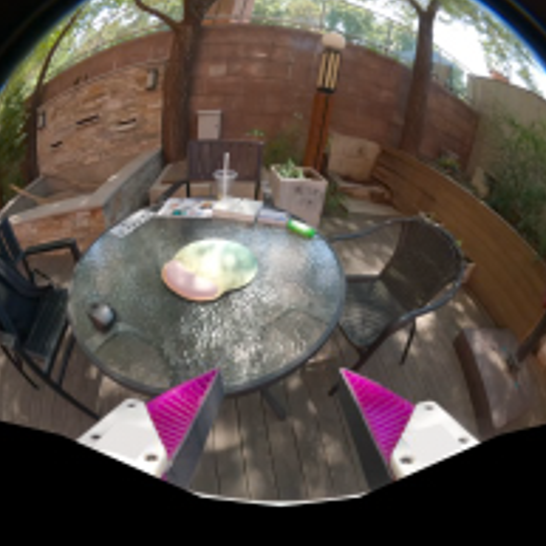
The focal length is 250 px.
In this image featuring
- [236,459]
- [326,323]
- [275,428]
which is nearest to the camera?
[326,323]

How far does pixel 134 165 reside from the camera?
224.0 centimetres

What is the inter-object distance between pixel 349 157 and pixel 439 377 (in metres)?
3.43

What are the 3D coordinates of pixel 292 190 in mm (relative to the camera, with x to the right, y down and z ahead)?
(164, -697, 2018)

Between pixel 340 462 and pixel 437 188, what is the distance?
284.1 centimetres

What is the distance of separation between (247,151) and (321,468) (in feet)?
5.41

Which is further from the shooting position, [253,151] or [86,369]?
[253,151]

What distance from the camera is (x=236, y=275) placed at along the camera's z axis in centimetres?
60.7

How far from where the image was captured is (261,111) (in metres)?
3.01

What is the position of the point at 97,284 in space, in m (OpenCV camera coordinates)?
(-0.455, 0.024, 0.521)

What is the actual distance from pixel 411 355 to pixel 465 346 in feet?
1.25

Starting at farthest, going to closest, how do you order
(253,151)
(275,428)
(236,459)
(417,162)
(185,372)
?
(417,162) > (253,151) > (275,428) > (236,459) > (185,372)

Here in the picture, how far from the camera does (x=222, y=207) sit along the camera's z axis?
83.0cm

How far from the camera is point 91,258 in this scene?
59.2 cm

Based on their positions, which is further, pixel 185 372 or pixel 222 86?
pixel 222 86

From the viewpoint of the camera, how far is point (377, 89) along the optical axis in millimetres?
2787

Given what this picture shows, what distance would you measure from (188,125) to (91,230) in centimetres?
219.8

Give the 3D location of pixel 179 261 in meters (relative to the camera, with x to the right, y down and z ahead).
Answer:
(-0.243, -0.031, 0.615)

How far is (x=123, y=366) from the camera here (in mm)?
375

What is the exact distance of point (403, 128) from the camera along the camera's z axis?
9.266 ft

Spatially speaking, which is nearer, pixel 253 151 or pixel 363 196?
pixel 253 151

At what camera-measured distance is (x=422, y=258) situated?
3.198ft

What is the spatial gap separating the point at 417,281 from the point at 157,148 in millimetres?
3401
